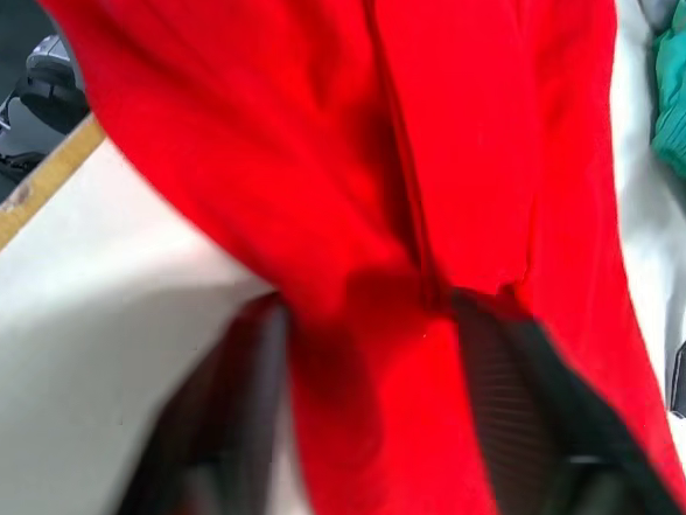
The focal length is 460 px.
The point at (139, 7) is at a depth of 3.2 in.
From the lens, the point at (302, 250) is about 3.8 in away.
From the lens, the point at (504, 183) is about 4.9 in away.
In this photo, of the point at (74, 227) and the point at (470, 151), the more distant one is the point at (470, 151).
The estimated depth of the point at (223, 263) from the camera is 3.7 in.
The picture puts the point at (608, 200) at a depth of 6.8 in.
